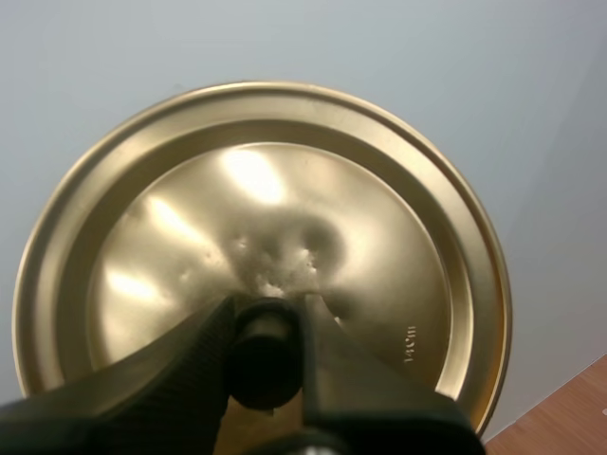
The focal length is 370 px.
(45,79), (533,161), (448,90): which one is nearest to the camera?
(45,79)

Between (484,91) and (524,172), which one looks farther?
(524,172)

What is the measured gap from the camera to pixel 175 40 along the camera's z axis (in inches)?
12.49

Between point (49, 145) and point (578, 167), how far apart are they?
589 mm

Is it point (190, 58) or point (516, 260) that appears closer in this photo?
point (190, 58)

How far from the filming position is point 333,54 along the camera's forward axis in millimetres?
351

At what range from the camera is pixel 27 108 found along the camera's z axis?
1.000 ft

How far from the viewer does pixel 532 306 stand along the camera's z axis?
1.702 ft

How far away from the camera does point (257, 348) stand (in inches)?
4.40

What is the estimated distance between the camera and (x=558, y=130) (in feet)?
1.454

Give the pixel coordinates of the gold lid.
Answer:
[285,190]

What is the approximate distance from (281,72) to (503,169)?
0.931 feet

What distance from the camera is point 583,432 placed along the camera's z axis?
1.721 feet

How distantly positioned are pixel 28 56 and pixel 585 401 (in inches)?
31.63

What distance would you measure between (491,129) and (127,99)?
37.9 centimetres

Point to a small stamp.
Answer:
(410, 344)

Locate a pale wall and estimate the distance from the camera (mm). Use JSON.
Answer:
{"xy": [531, 95], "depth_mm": 420}

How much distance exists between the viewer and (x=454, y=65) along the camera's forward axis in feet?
1.265

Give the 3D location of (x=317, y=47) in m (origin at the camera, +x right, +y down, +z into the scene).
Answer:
(0.007, -0.169, 0.346)

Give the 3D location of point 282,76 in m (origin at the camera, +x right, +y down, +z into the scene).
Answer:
(-0.026, -0.141, 0.344)
